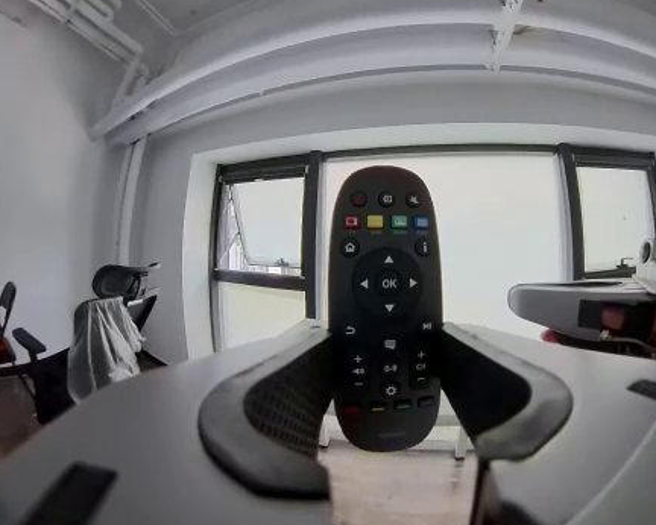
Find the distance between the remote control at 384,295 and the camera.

9.8 centimeters

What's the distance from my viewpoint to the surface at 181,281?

160.1 centimeters

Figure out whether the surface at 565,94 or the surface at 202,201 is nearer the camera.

the surface at 565,94

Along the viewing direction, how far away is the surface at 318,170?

142.7 centimeters

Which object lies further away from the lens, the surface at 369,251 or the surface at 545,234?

the surface at 545,234

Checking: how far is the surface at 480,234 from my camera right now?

115.2 centimeters

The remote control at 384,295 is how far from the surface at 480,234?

137.6 centimeters

